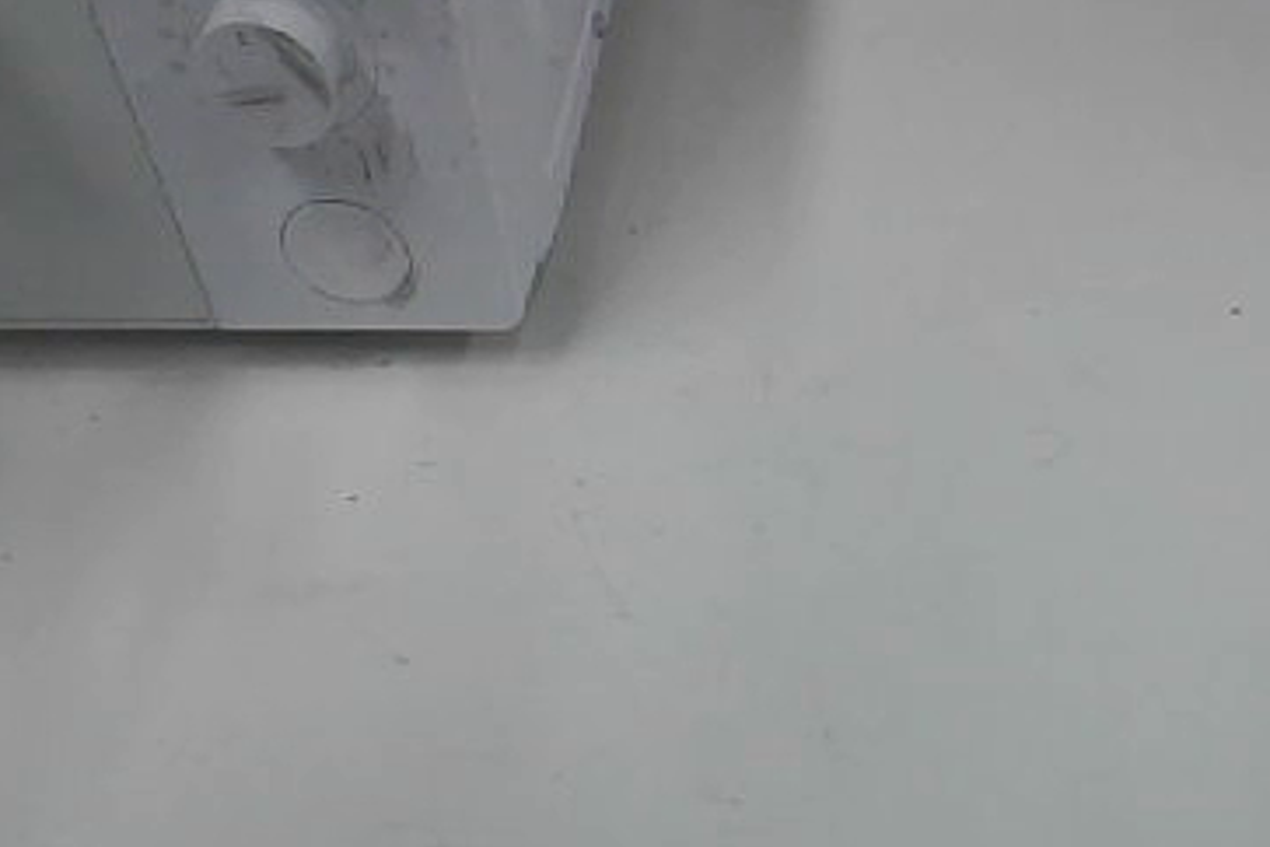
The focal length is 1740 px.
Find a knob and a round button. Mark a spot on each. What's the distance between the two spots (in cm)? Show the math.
Knob: pixel (278, 54), depth ~ 43.8 cm
Round button: pixel (348, 250), depth ~ 50.4 cm
Offset across the image ~ 3.3 cm
Depth offset = 50.4 - 43.8 = 6.6 cm
Total distance = sqrt(offset across the image**2 + depth offset**2) = sqrt(3.3**2 + 6.6**2) = 7.4 cm
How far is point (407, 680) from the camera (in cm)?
45.9
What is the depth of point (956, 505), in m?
0.493
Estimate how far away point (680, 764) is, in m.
0.436
